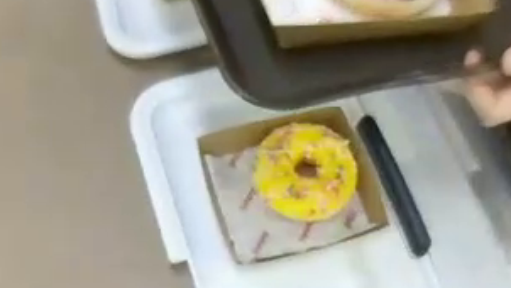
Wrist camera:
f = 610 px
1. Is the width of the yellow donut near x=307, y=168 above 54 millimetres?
Yes
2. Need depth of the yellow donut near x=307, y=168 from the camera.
554 millimetres
